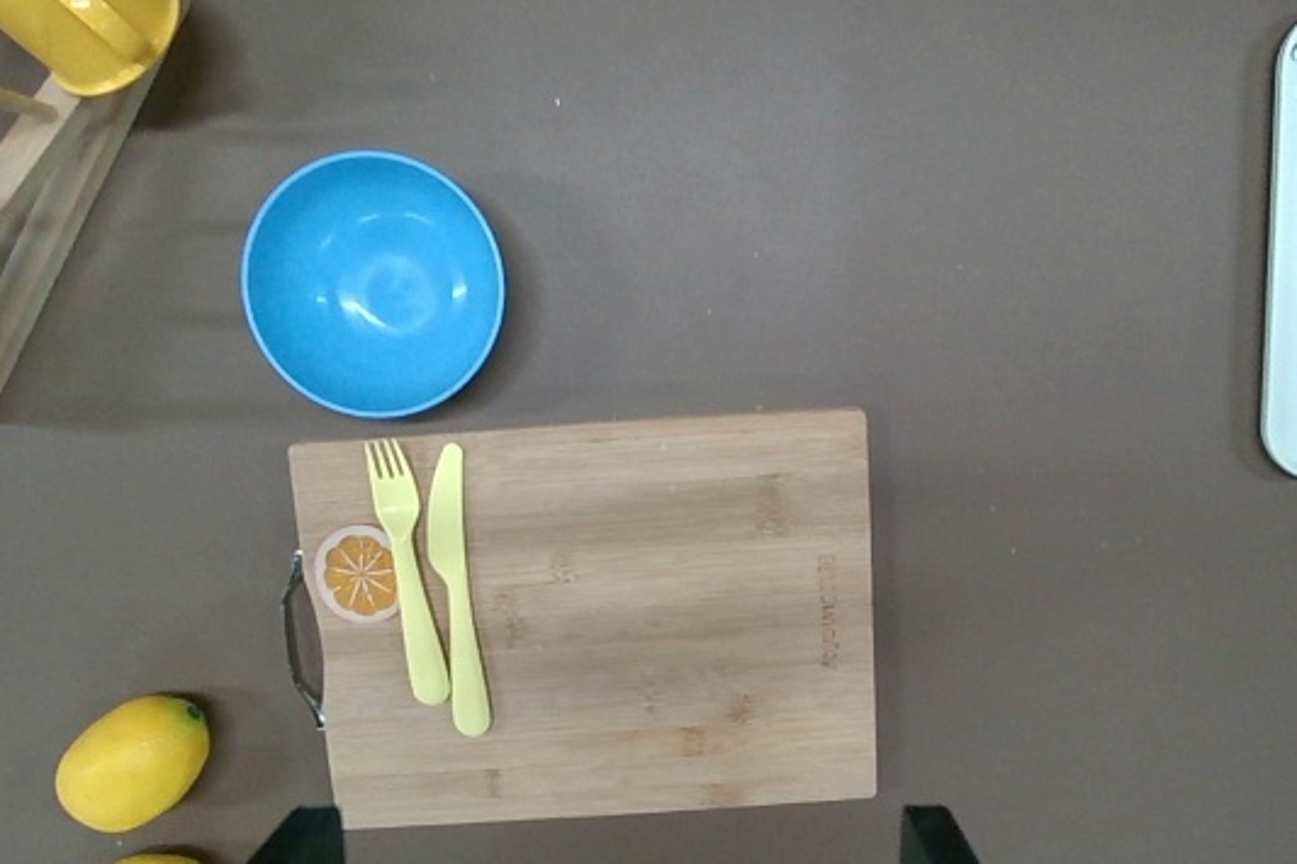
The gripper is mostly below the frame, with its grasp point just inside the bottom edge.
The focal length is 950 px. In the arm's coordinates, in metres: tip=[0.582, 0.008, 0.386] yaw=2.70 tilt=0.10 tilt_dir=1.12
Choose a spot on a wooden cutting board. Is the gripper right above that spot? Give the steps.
Wooden cutting board: pixel (672, 568)
Going straight down, the gripper lands at: (666, 456)
Error right in the image ≈ 0.002 m
Error up in the image ≈ -0.065 m
Image right, in the arm's axes = (cos(yaw), sin(yaw)) = (cos(2.70), sin(2.70)) = (-0.904, 0.427)
Image up, in the arm's axes = (-sin(yaw), cos(yaw)) = (-0.427, -0.904)
Move = error right × image right + error up × image up = 0.002 × (-0.904, 0.427) + (-0.065) × (-0.427, -0.904) = (0.026, 0.060) m
New position = tip + move = (0.582, 0.008) + (0.026, 0.060) = (0.608, 0.068) m
Length of the move = √(0.026² + 0.060²) = 0.065 m
Lined up (within 0.02 m)? 0.065 ≥ 0.02, so no
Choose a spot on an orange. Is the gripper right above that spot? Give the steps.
Orange: pixel (354, 563)
Going straight down, the gripper lands at: (666, 456)
Error right in the image ≈ -0.181 m
Error up in the image ≈ -0.059 m
Image right, in the arm's axes = (cos(yaw), sin(yaw)) = (cos(2.70), sin(2.70)) = (-0.904, 0.427)
Image up, in the arm's axes = (-sin(yaw), cos(yaw)) = (-0.427, -0.904)
Move = error right × image right + error up × image up = -0.181 × (-0.904, 0.427) + (-0.059) × (-0.427, -0.904) = (0.189, -0.024) m
New position = tip + move = (0.582, 0.008) + (0.189, -0.024) = (0.771, -0.016) m
Length of the move = √(0.189² + (-0.024)²) = 0.191 m
Lined up (within 0.02 m)? 0.191 ≥ 0.02, so no
